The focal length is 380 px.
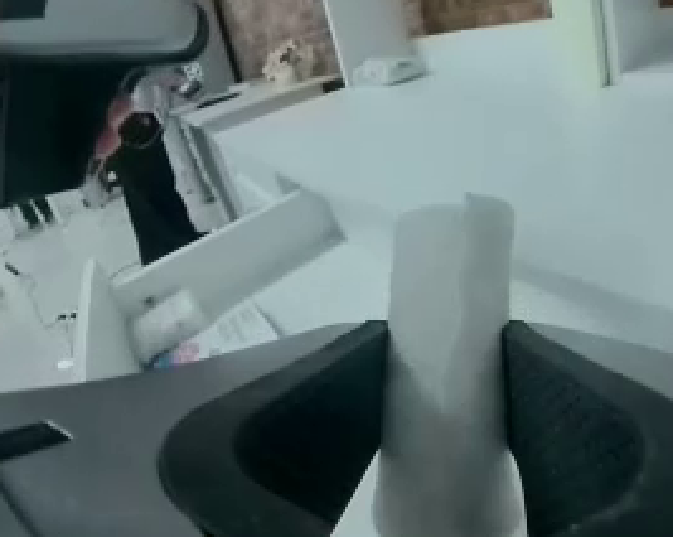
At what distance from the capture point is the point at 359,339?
10.7cm

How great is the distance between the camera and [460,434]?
106 millimetres

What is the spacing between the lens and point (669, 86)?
27.6cm

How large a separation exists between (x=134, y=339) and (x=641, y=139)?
53.1cm

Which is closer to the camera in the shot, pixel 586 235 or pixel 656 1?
pixel 586 235

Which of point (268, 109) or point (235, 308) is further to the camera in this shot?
point (268, 109)

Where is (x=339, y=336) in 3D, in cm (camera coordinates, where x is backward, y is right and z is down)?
(-11.0, 0.0, 1.8)

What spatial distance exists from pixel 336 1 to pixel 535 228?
2.757ft

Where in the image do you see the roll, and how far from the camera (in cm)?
(452, 271), 10.2 cm

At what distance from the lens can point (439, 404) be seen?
10.5 cm

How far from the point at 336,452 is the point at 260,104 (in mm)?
1415

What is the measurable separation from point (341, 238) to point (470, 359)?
435 mm

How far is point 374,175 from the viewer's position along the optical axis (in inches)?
14.57

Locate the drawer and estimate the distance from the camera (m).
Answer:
(248, 255), 0.500 m

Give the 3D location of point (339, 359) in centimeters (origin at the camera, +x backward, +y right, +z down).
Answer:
(-9.6, 0.0, 2.1)

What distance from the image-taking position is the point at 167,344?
0.422 meters

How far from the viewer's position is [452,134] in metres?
0.397

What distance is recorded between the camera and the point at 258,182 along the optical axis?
66.0cm

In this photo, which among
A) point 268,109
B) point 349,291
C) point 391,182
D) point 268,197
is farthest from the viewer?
point 268,109
